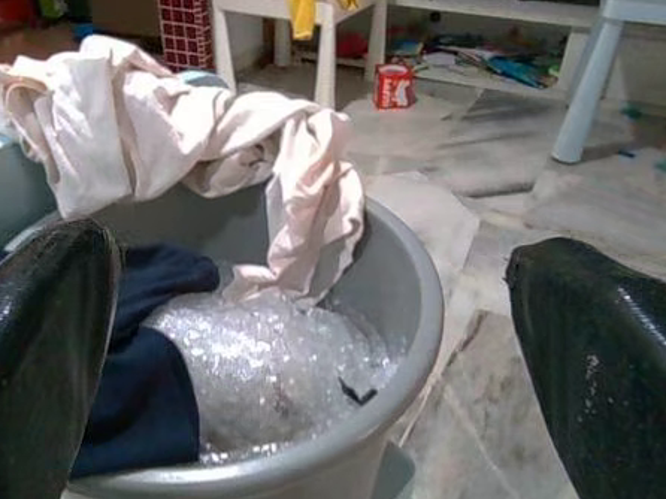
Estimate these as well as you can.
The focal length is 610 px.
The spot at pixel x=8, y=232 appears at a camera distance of 46.3 centimetres.
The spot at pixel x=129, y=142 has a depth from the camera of 46.1 centimetres.
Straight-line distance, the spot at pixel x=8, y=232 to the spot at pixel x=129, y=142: 12.2 centimetres.
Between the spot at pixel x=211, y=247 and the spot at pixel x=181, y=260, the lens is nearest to the spot at pixel x=181, y=260.
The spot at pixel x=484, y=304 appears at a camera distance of 124.5 centimetres.
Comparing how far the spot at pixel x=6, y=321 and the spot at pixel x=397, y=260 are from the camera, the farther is the spot at pixel x=397, y=260.
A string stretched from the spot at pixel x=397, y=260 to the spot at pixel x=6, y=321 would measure 40.1 centimetres.
